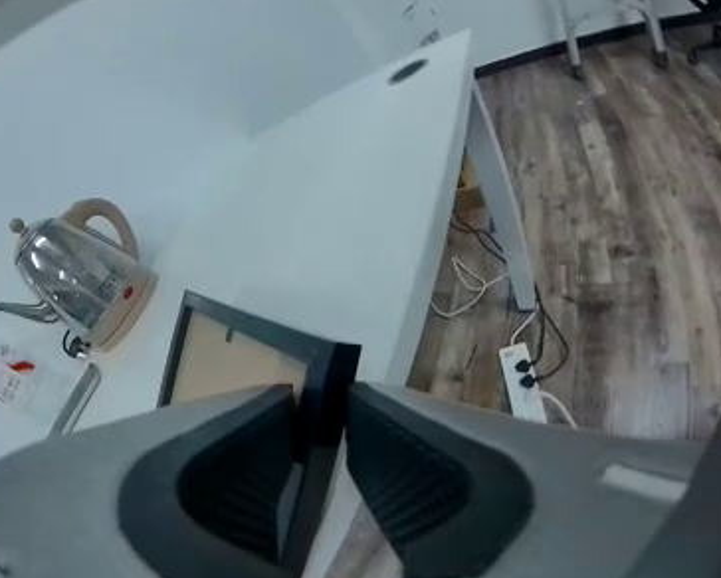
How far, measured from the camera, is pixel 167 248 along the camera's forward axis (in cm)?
48.9

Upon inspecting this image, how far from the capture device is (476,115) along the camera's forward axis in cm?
39.1

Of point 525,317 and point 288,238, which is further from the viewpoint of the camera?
point 525,317

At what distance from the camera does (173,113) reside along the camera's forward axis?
1.673 ft

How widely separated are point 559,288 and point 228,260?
88.1cm

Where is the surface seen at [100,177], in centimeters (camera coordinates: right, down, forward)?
(-49.2, -20.1, 41.4)

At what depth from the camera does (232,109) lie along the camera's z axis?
0.627m

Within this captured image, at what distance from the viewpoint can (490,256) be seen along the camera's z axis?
1.000 metres

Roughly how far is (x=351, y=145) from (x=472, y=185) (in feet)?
3.030

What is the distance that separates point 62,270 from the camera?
0.975 ft

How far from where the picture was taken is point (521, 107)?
1.299 m

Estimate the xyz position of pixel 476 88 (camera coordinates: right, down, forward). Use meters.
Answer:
(0.178, -0.287, 0.369)

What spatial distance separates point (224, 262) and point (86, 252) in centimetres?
24.0

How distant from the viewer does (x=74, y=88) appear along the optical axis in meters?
0.334

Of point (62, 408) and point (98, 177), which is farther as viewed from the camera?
point (98, 177)

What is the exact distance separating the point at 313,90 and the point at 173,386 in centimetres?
100.0

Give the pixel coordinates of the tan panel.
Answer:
(228,361)

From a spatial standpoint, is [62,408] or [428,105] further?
[62,408]
